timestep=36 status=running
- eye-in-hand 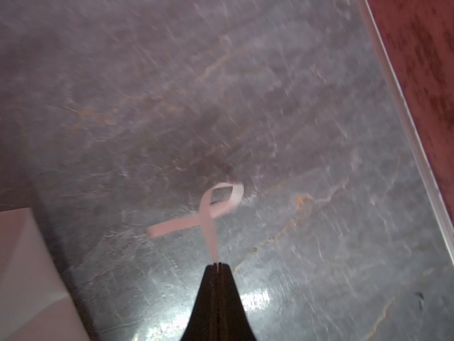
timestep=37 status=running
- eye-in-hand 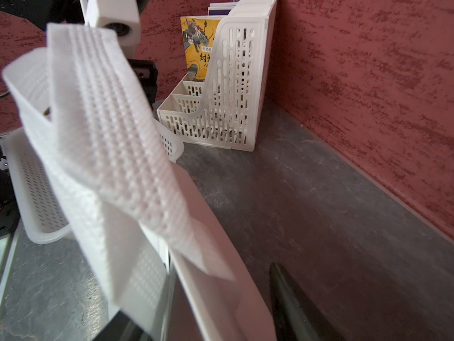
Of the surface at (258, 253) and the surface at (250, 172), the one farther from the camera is the surface at (250, 172).
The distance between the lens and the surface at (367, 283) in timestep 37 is 31.4 cm.
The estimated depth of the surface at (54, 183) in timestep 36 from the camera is 19.4 cm.
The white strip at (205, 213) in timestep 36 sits 20.6 cm from the camera.
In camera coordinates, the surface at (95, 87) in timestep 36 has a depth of 20.9 cm.
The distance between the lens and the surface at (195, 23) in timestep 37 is 49.8 cm.
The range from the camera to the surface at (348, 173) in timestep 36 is 22.5 cm.
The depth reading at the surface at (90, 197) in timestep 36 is 19.6 cm.
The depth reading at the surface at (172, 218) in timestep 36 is 20.2 cm.
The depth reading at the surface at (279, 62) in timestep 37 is 61.2 cm.
